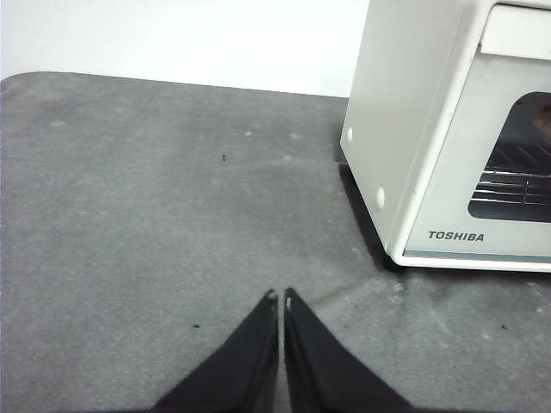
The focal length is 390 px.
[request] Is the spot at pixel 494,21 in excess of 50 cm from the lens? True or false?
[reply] False.
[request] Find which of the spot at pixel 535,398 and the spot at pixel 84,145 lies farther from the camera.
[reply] The spot at pixel 84,145.
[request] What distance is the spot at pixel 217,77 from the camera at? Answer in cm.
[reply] 66.6 cm.
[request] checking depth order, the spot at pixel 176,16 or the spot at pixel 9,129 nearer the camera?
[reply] The spot at pixel 9,129.
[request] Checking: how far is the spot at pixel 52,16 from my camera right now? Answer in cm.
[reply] 60.0 cm.
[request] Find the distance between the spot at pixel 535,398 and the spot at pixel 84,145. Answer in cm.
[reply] 46.5 cm.
